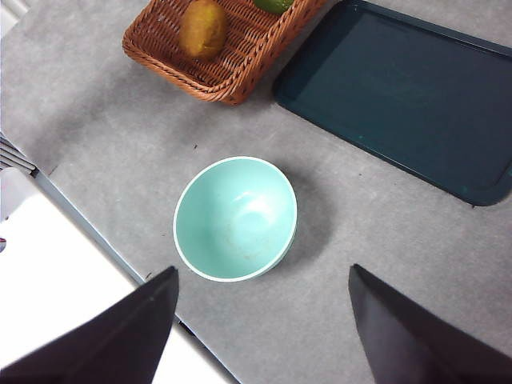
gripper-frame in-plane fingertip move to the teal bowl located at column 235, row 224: left: 29mm; down: 99mm
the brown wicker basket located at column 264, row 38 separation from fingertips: 325mm
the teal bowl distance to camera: 381mm
